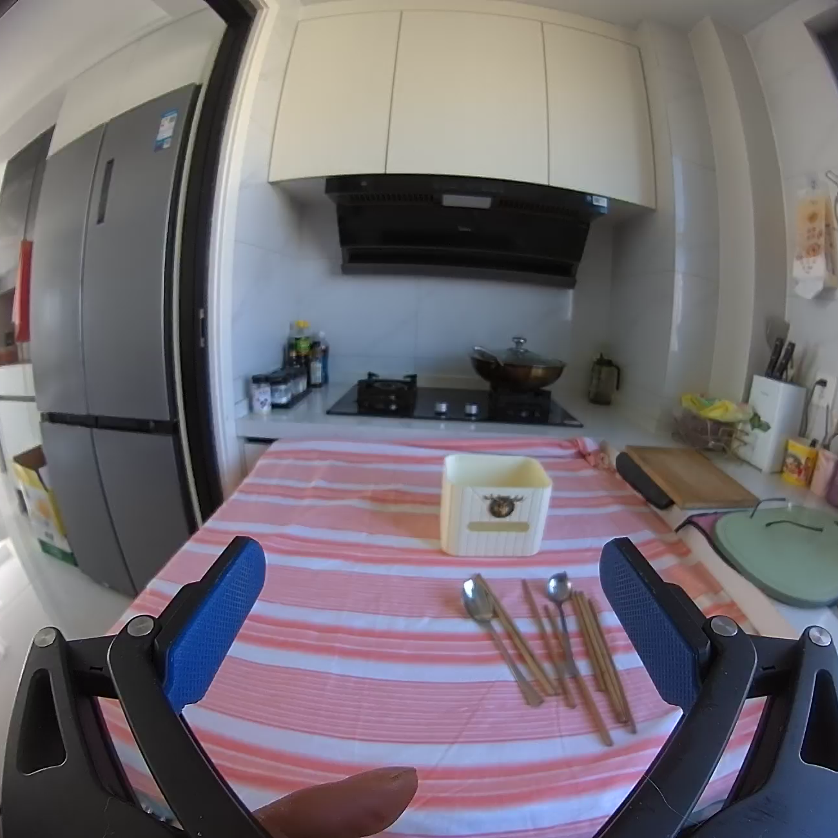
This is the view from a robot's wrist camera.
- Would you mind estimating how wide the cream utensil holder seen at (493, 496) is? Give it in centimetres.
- Something like 16.0 cm.
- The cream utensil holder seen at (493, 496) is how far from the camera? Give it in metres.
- Depth: 0.559 m.
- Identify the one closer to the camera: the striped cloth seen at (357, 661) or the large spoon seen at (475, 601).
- Going with the striped cloth.
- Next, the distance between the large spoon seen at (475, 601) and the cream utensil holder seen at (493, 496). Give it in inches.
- It's about 6.1 in.
